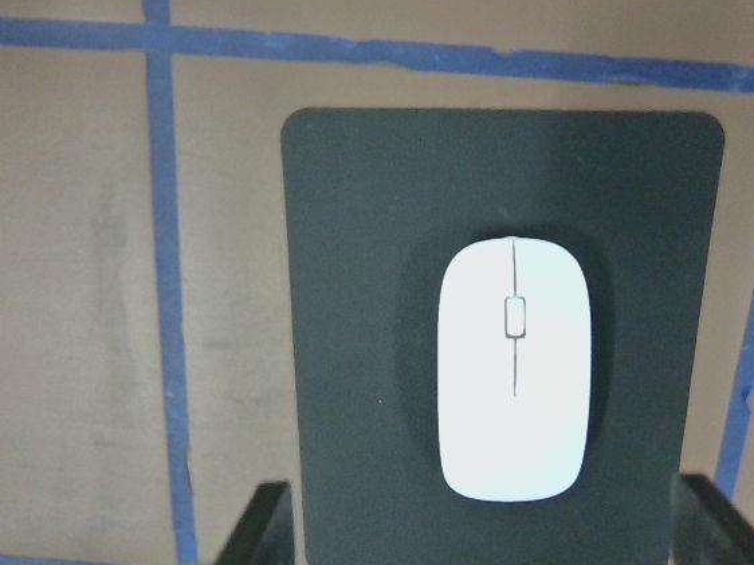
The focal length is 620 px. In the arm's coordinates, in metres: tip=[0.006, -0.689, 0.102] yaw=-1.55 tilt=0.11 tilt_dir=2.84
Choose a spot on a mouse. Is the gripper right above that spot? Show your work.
Mouse: at (514, 302)
Spot straight below the gripper: (472, 382)
Error right in the picture ≈ 0.017 m
Error up in the picture ≈ 0.031 m
Picture right, in the arm's axes = (cos(yaw), sin(yaw)) = (cos(-1.55), sin(-1.55)) = (0.021, -1.000)
Picture up, in the arm's axes = (-sin(yaw), cos(yaw)) = (1.000, 0.021)
Move = error right × picture right + error up × picture up = 0.017 × (0.021, -1.000) + 0.031 × (1.000, 0.021) = (0.031, -0.016) m
Goal = tip + move = (0.006, -0.689) + (0.031, -0.016) = (0.037, -0.705) m
Distance to move = √(0.031² + (-0.016)²) = 0.035 m
Lined up (within 0.02 m)? 0.035 ≥ 0.02, so no
